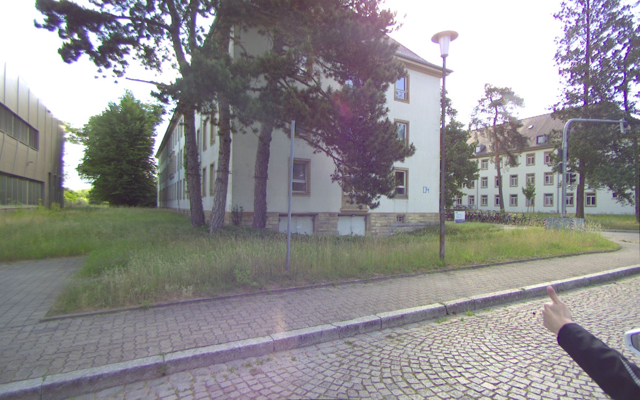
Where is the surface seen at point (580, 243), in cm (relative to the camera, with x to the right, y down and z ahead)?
(901, 139, 1145)

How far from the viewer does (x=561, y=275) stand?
704 cm

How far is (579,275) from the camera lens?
285 inches

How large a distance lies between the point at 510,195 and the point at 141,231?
65017mm

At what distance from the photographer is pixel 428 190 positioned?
2613 cm

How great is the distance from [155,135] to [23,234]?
47.0 metres

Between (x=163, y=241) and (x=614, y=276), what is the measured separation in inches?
481

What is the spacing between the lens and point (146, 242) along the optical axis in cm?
980

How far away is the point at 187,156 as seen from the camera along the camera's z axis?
1435 centimetres

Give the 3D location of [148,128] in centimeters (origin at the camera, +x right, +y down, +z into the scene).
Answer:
(-2585, -1050, 4865)

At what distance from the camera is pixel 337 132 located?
12528 millimetres

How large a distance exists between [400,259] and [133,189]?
45.9 metres

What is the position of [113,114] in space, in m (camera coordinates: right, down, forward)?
(-27.06, -10.97, 42.44)

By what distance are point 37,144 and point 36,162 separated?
164 centimetres

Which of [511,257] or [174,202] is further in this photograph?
[174,202]

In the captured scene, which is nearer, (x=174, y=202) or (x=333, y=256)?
(x=333, y=256)

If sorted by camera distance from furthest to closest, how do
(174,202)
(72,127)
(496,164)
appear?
1. (72,127)
2. (496,164)
3. (174,202)

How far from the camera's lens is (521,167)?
59801mm

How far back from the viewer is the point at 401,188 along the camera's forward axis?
83.1 ft

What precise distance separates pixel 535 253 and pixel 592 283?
242 cm

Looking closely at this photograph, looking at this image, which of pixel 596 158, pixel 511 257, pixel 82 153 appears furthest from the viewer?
pixel 82 153

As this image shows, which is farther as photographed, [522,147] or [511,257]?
[522,147]

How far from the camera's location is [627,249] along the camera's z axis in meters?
11.7
